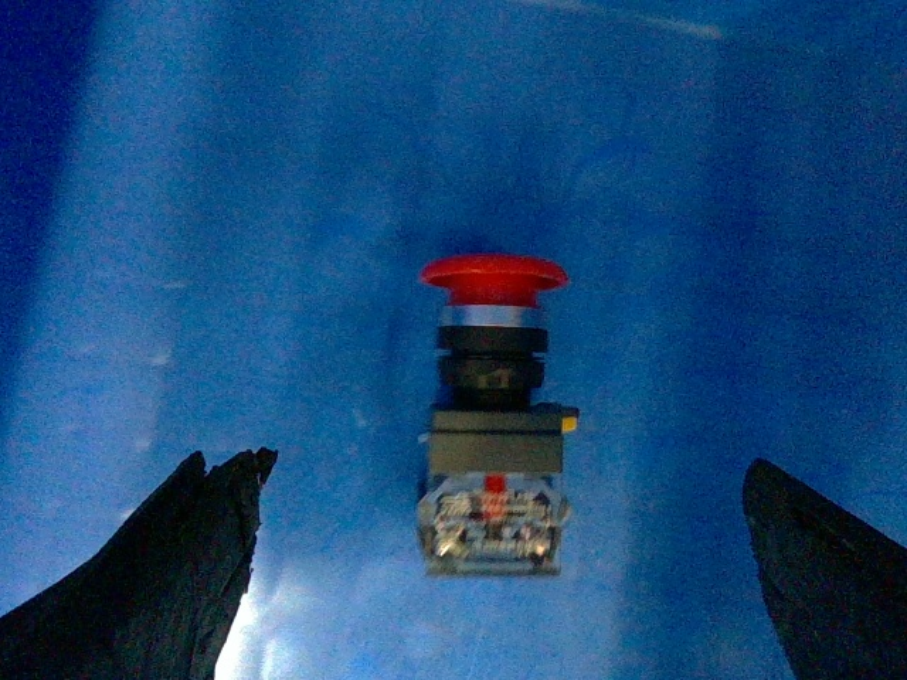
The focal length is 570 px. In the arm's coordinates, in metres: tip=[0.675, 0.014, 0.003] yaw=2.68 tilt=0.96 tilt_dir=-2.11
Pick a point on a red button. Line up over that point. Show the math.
Red button: at (491, 411)
Going straight down, the gripper lands at: (460, 514)
Gap right in the picture: about 0.007 m
Gap up in the picture: about 0.027 m
Picture right, in the arm's axes = (cos(yaw), sin(yaw)) = (cos(2.68), sin(2.68)) = (-0.895, 0.445)
Picture up, in the arm's axes = (-sin(yaw), cos(yaw)) = (-0.445, -0.895)
Move = gap right * picture right + gap up * picture up = 0.007 * (-0.895, 0.445) + 0.027 * (-0.445, -0.895) = (-0.018, -0.021) m
Goal = tip + move = (0.675, 0.014) + (-0.018, -0.021) = (0.657, -0.007) m
Length of the move = sqrt((-0.018)^2 + (-0.021)^2) = 0.028 m
Already lined up (within 0.02 m)? 0.028 >= 0.02, so no
